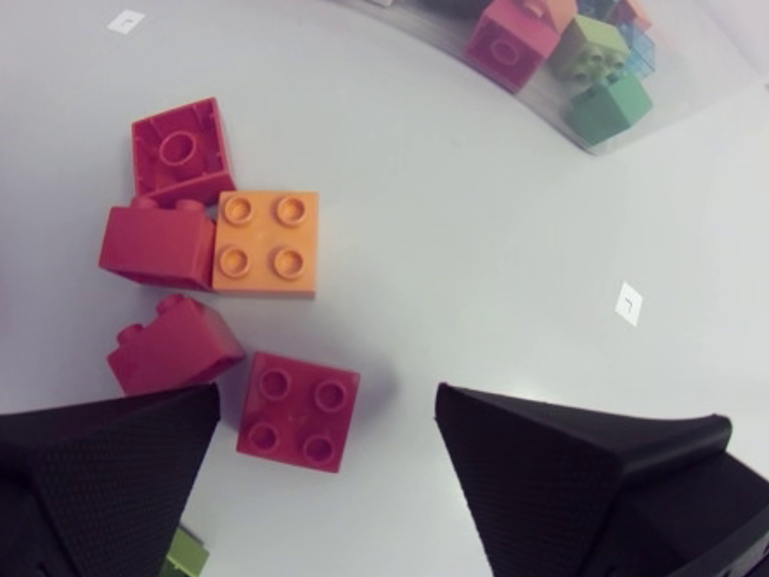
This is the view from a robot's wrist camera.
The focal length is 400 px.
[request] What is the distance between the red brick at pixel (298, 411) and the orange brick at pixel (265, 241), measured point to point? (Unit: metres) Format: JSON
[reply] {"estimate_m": 0.051}
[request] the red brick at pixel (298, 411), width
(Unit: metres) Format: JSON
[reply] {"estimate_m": 0.032}
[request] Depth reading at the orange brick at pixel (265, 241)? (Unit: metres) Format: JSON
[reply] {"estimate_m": 0.116}
